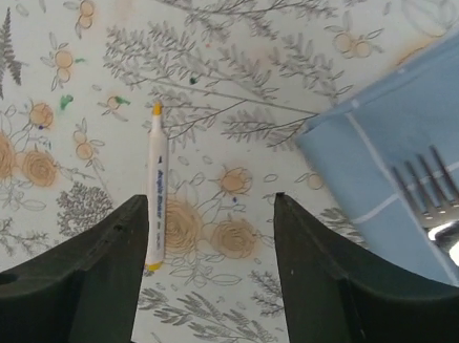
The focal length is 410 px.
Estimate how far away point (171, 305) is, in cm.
29.1
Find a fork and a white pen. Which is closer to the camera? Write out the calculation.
Fork: at (443, 215), depth: about 21.3 cm
White pen: at (157, 195), depth: about 26.8 cm
Comparison: 21.3 < 26.8
Closer to the camera: fork
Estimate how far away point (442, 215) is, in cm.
21.4
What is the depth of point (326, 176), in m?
0.221
